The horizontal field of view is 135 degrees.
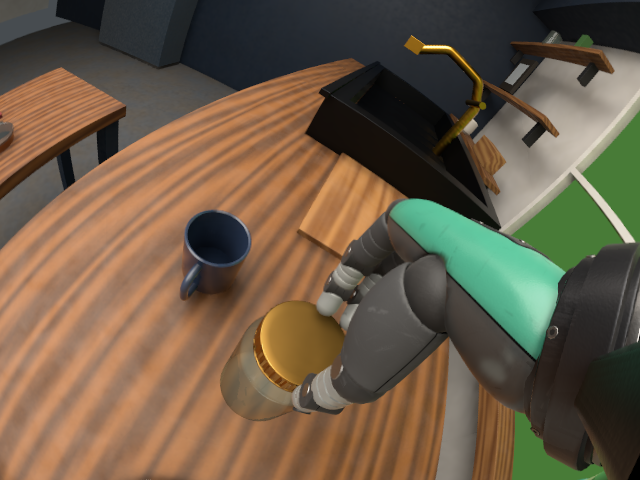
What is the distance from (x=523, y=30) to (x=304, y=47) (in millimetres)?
2253

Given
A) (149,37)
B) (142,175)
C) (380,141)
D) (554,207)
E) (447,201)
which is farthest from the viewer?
(149,37)

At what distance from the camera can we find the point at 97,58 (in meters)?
2.046

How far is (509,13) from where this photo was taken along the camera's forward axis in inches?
57.70

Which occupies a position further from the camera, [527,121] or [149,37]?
[149,37]

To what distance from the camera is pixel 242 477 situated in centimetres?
23.9

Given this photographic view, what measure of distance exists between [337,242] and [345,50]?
8.449ft

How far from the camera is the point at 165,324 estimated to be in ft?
1.033

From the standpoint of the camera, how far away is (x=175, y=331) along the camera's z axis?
1.040 ft

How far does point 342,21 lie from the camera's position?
206.7cm

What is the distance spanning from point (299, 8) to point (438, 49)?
1930 mm

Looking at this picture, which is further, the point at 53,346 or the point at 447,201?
the point at 447,201

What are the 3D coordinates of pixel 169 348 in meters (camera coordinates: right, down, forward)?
(-0.197, 0.142, 0.300)

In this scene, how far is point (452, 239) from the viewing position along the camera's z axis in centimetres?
9.1

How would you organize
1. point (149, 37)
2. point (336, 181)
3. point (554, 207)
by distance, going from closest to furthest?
point (336, 181)
point (554, 207)
point (149, 37)

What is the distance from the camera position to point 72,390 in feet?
0.643

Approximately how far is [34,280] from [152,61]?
3434 mm

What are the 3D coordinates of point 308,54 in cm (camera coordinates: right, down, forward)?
(-12.0, -193.3, 238.7)

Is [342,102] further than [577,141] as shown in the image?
No

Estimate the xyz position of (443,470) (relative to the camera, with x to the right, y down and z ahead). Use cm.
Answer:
(55.6, 103.8, 82.6)

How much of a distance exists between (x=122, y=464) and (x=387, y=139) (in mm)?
879

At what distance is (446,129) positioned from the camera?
1599mm

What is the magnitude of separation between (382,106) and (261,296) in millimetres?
1434
